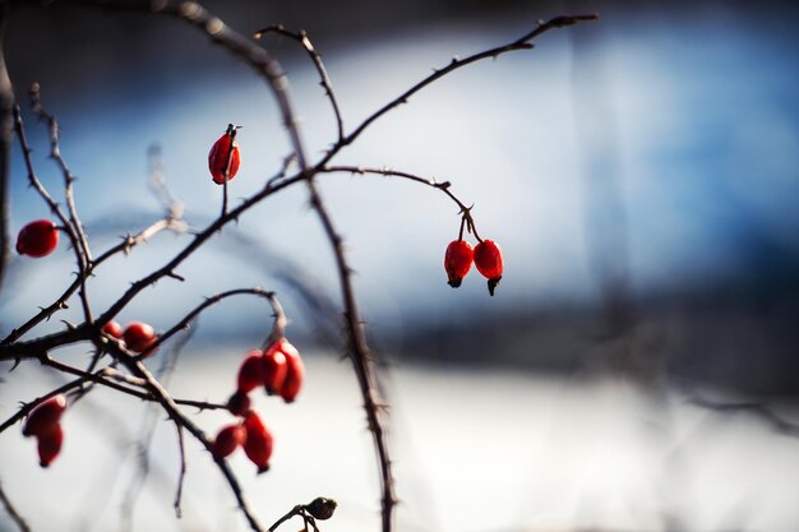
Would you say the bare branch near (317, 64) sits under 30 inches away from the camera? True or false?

True.

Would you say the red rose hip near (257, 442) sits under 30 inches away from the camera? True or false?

True.

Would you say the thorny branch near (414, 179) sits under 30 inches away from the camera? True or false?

True.

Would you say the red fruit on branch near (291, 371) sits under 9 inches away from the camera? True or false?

False.

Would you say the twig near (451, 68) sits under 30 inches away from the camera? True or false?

True.

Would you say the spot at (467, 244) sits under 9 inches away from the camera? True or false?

False.

